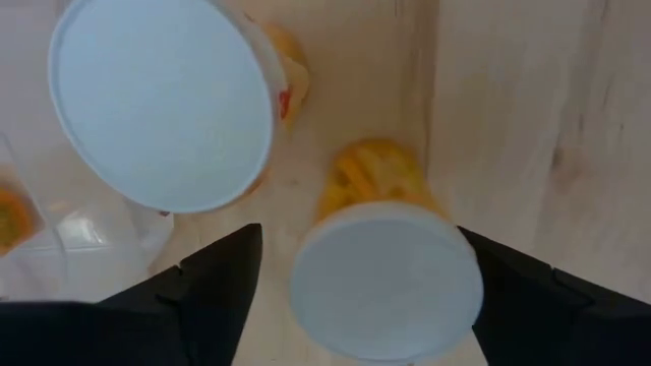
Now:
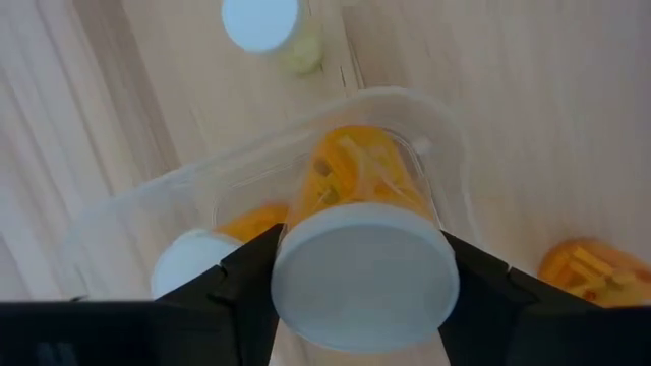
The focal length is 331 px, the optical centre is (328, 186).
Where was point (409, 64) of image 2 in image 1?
out of view
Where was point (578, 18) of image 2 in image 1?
out of view
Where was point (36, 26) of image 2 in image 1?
out of view
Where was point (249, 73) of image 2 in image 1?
out of view
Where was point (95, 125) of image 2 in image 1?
out of view
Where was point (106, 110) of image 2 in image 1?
out of view
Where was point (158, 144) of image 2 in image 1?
out of view
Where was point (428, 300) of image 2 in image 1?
moved
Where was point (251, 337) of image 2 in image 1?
on the gripper
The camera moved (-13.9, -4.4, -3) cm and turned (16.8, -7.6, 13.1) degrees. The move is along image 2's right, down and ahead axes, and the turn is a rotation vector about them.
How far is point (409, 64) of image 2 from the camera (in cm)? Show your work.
In image 1: out of view, so can't triangulate
Estimated depth ≈ 16.0 cm
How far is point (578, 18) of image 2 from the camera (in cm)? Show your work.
In image 1: out of view, so can't triangulate
Estimated depth ≈ 14.5 cm
